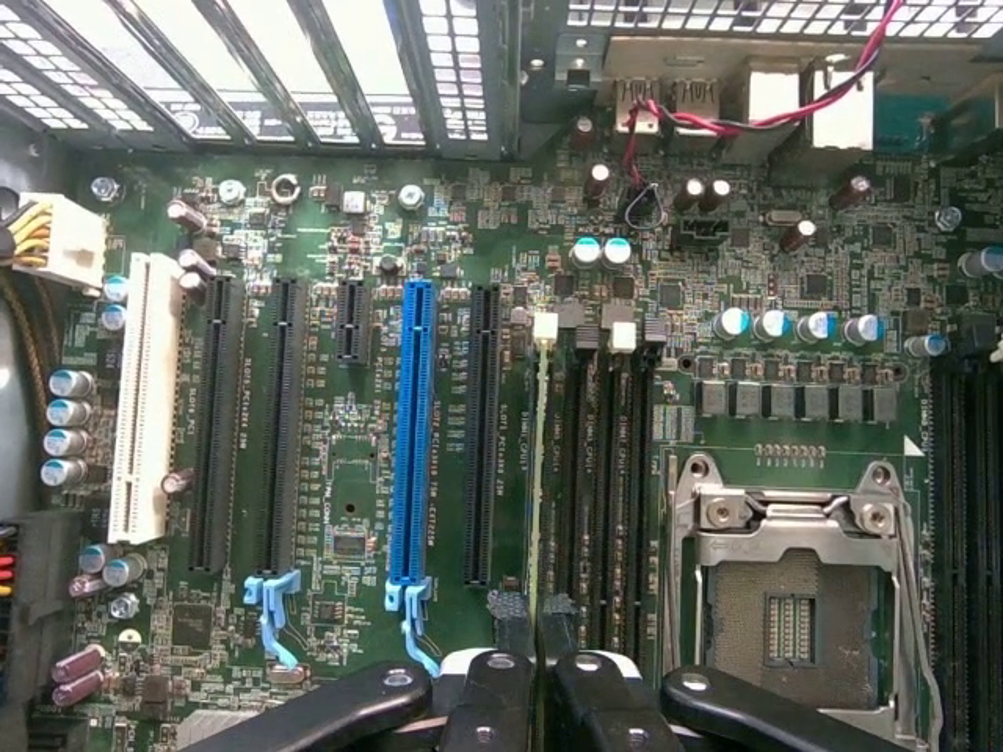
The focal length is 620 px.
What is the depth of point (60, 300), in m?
0.193
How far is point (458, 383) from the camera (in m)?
0.194
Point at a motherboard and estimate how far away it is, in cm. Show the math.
Position in the image: (416, 406)
Edges: (82, 451), (935, 437)
Apparent size = √((935 − 82)² + (451 − 437)²) = 853 px
Actual size ≈ 26.7 cm
Distance = focal length × actual size ÷ apparent size = 620 × 26.7 ÷ 853 = 19.4 cm
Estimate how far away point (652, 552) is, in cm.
18.8
